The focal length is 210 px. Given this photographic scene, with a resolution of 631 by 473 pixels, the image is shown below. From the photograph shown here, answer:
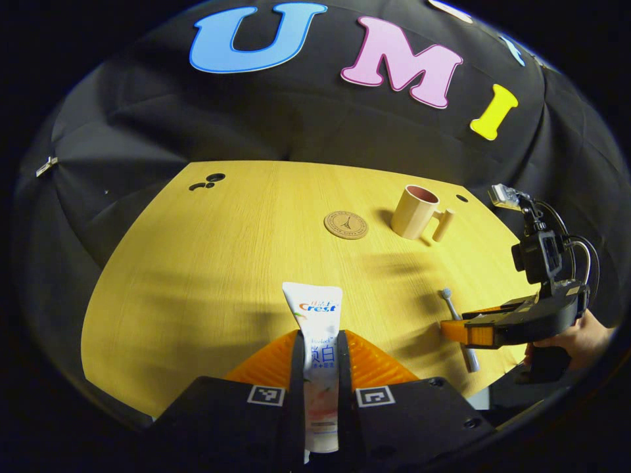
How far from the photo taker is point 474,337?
0.562 feet

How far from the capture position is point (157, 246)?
0.311 metres

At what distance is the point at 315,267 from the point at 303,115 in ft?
1.486

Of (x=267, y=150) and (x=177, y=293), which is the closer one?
(x=177, y=293)

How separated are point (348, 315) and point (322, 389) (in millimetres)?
187

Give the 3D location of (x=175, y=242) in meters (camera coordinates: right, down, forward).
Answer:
(-0.257, 0.011, 0.325)

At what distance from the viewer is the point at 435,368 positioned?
0.685ft

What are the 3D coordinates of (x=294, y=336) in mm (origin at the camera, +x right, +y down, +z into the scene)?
(-15, 77, 129)

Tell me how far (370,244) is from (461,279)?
0.698 ft

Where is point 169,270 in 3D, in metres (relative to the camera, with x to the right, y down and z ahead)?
(-0.237, 0.061, 0.279)

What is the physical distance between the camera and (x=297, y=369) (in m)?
0.088

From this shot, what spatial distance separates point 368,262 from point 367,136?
1.455 feet

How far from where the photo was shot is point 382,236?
0.420 meters

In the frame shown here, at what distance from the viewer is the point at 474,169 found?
64.5 cm

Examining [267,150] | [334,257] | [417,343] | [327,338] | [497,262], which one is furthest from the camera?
[267,150]

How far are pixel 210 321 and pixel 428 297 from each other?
13.48 inches

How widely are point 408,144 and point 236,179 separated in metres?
0.540

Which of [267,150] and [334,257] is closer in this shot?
[334,257]

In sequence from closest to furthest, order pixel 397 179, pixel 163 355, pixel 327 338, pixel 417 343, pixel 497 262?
pixel 327 338 < pixel 163 355 < pixel 417 343 < pixel 497 262 < pixel 397 179

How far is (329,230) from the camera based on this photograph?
1.332 ft

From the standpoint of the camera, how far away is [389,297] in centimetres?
30.4

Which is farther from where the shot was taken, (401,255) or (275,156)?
(275,156)

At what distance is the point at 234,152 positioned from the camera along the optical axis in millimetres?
562
